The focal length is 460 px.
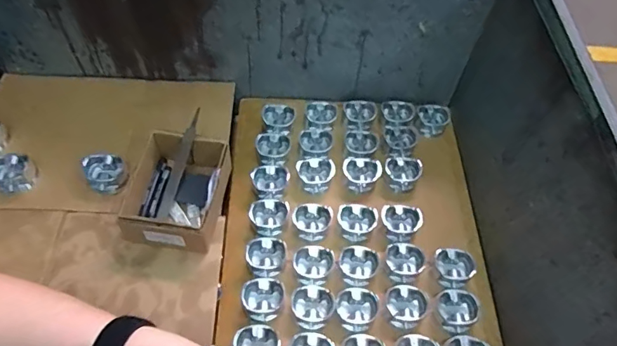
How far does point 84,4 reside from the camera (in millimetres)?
927

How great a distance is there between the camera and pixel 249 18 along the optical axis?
0.943 metres

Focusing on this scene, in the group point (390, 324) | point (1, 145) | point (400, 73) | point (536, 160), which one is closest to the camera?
point (536, 160)

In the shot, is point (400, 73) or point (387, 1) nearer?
point (387, 1)

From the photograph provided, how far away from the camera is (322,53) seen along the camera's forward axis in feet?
3.356

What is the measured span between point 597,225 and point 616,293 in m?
0.093

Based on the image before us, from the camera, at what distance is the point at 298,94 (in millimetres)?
1117

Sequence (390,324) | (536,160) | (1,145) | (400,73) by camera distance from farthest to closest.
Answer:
(400,73)
(1,145)
(390,324)
(536,160)

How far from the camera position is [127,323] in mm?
310

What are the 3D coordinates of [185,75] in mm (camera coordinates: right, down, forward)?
(-287, -228, 1067)

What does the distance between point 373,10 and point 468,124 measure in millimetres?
341

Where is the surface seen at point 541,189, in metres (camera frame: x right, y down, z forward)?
(0.374, 0.026, 0.735)

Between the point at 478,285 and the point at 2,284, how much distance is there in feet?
2.543

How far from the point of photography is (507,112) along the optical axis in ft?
2.828

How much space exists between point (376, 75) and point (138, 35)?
1.761ft

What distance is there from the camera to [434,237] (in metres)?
0.957

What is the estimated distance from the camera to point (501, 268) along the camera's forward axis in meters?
0.876

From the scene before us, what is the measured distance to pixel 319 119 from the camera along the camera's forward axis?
1055 mm

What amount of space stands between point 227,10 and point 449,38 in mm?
474

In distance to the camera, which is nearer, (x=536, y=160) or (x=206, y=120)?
(x=536, y=160)

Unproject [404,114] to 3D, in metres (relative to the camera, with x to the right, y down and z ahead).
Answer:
(0.226, -0.138, 1.076)

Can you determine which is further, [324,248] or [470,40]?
[470,40]

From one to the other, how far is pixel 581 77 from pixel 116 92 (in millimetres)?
928
